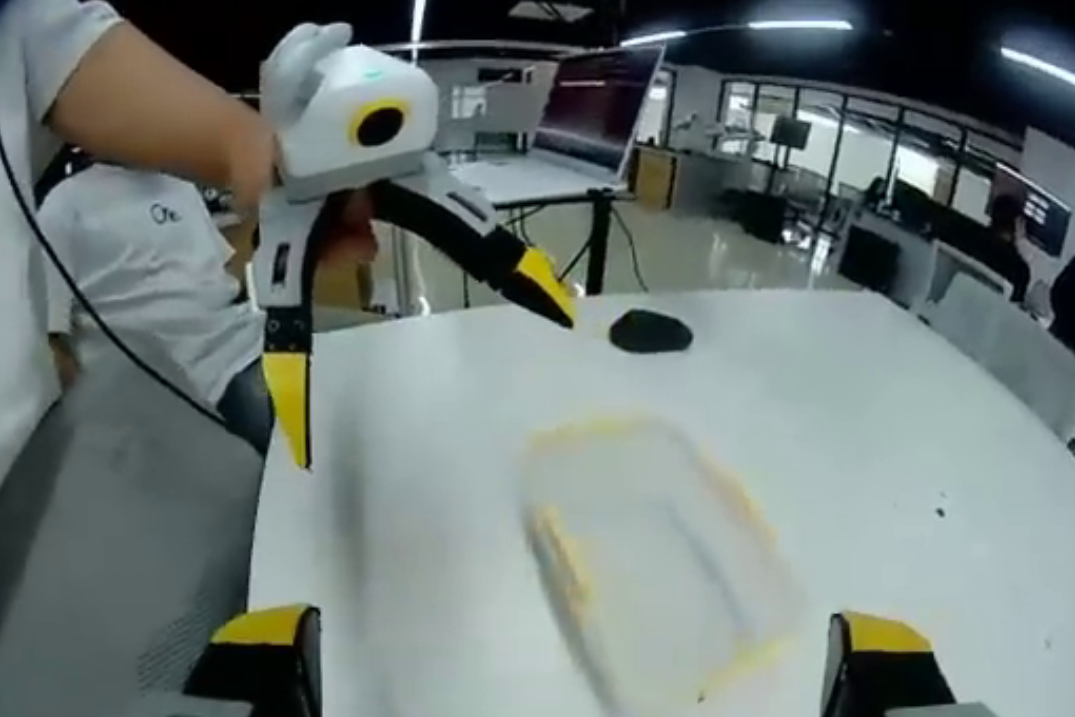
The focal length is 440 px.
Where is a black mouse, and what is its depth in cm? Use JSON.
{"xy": [639, 330], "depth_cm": 51.4}
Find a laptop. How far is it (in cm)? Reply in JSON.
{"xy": [578, 154], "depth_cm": 67.2}
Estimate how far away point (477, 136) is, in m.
4.416
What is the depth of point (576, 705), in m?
0.205
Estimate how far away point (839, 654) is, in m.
0.075
